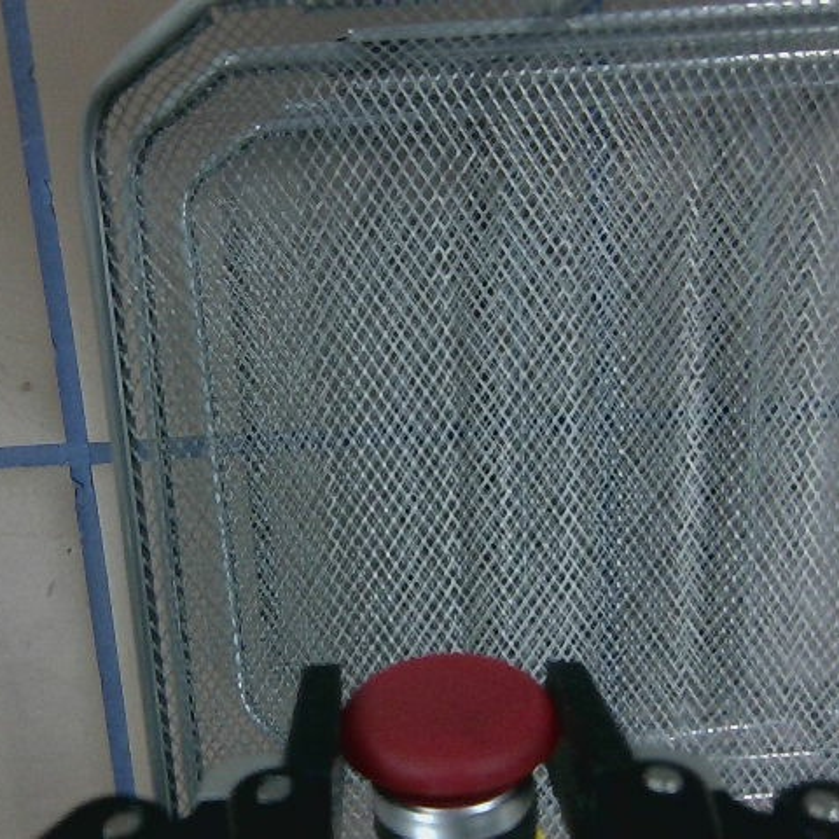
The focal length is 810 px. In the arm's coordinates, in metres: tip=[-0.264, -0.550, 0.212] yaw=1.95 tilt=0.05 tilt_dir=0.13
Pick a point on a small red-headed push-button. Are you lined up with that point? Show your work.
Small red-headed push-button: pixel (448, 728)
Where the gripper would land: (444, 717)
Offset right in the picture ≈ -0.001 m
Offset up in the picture ≈ 0.012 m
Picture right, in the arm's axes = (cos(yaw), sin(yaw)) = (cos(1.95), sin(1.95)) = (-0.370, 0.929)
Picture up, in the arm's axes = (-sin(yaw), cos(yaw)) = (-0.929, -0.370)
Move = offset right * picture right + offset up * picture up = -0.001 * (-0.370, 0.929) + 0.012 * (-0.929, -0.370) = (-0.011, -0.005) m
Goal = tip + move = (-0.264, -0.550) + (-0.011, -0.005) = (-0.275, -0.555) m
Length of the move = sqrt((-0.011)^2 + (-0.005)^2) = 0.012 m
Lined up (within 0.02 m)? 0.012 < 0.02, so yes
